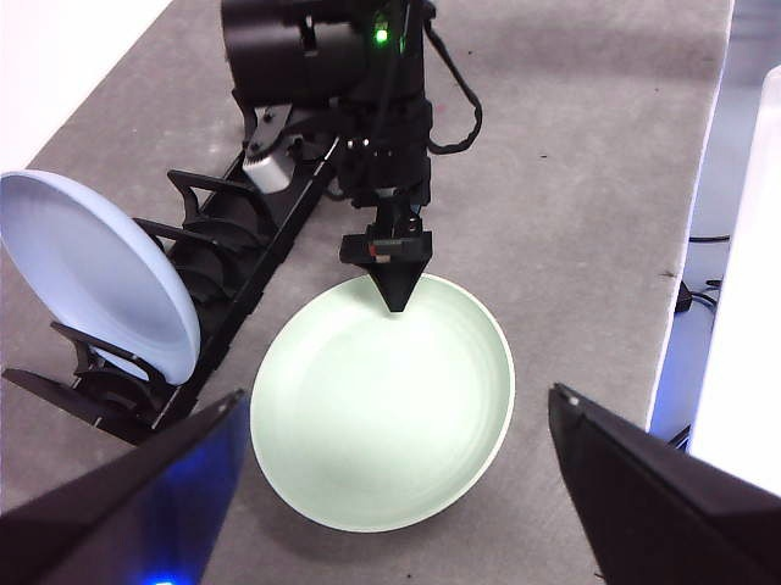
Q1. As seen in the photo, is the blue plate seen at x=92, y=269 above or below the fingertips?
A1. above

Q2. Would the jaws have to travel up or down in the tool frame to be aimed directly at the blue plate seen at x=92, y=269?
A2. down

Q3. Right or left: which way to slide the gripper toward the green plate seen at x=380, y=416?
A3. left

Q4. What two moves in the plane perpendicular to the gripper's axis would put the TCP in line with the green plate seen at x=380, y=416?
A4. 1.5 centimetres to the left and 16.3 centimetres down

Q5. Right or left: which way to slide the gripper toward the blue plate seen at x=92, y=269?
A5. left

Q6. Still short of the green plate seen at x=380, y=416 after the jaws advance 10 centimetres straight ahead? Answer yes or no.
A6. yes

